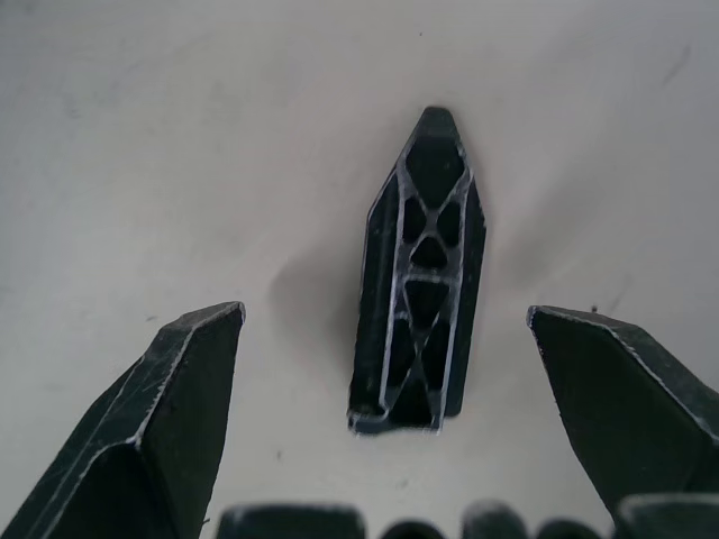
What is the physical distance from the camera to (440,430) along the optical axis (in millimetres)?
104

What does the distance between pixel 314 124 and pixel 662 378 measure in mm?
86

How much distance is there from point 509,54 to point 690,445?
0.09m

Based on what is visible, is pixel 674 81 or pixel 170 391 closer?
pixel 170 391

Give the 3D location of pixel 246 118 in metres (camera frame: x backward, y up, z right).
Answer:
(-0.106, 0.035, -0.028)

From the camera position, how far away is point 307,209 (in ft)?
0.35

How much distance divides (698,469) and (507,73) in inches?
3.41

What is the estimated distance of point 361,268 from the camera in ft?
0.35

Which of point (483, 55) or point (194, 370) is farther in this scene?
point (483, 55)

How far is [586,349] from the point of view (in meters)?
0.08

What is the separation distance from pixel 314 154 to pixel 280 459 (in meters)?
0.08

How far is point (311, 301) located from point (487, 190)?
0.05 metres

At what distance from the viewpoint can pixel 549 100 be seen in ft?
0.35

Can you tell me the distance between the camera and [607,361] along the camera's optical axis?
7.5 centimetres

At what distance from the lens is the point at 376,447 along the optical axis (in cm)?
11.4

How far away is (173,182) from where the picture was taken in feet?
0.36

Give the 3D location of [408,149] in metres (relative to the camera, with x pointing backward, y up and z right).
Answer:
(-0.101, 0.026, 0.011)

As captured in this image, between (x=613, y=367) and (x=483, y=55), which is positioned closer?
(x=613, y=367)

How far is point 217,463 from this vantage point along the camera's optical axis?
91 millimetres

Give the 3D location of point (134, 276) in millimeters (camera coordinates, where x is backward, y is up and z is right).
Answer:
(-113, -3, -59)

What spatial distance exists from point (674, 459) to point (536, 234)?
0.06 meters
